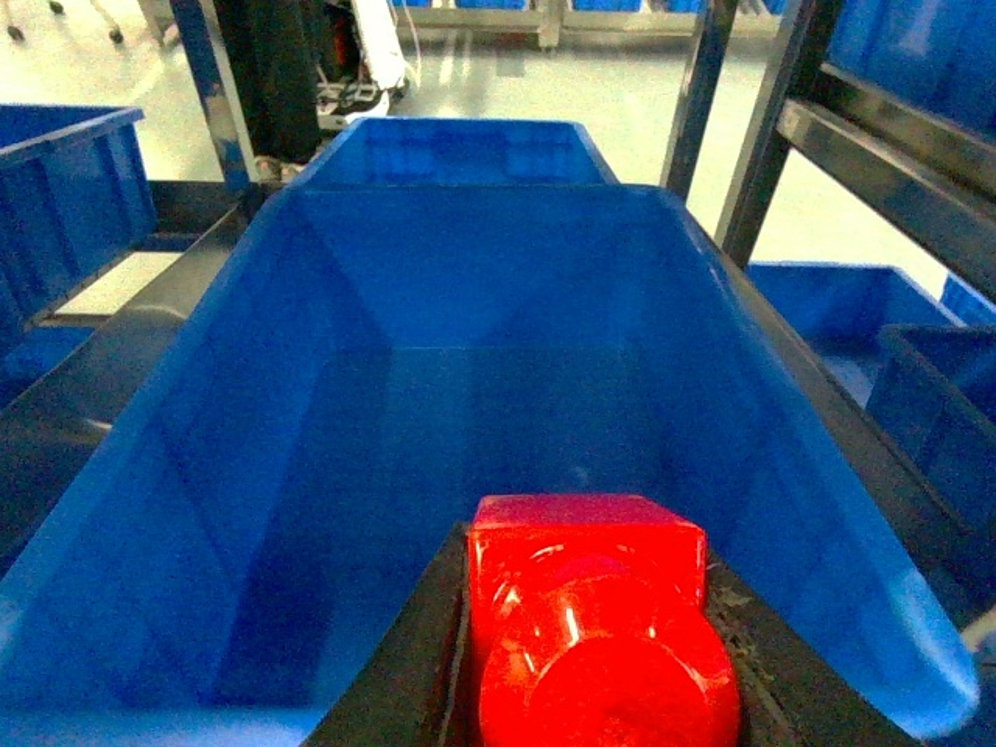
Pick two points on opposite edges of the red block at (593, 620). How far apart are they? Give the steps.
Physical size: about 2.8 cm
Endpoints: (470, 620), (708, 620)
Size in the image = 708 - 470 = 238 px
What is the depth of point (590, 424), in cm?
53.8
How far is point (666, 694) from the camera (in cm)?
6.6
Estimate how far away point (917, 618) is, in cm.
21.0
